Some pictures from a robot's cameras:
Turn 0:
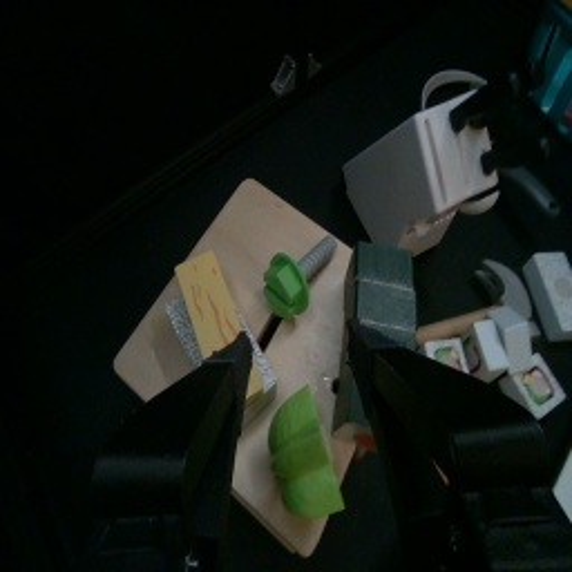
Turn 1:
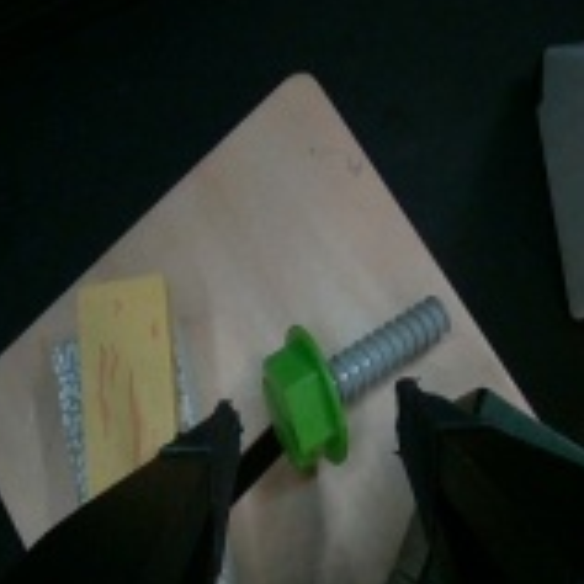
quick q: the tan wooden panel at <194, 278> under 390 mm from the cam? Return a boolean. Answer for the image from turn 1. True
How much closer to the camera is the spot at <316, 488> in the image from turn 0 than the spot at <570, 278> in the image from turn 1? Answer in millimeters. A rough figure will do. 126
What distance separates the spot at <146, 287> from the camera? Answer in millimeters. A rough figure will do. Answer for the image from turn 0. 364
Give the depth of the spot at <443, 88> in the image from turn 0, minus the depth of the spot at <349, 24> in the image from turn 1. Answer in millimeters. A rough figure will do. 148
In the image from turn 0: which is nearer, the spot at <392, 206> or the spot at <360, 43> spot at <392, 206>
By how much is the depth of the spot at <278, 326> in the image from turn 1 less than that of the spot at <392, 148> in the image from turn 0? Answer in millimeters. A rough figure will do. 119
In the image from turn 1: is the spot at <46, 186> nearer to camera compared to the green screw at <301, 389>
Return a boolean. False
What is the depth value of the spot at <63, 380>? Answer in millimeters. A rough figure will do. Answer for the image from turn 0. 324
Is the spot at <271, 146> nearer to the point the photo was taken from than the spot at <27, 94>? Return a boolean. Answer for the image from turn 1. True
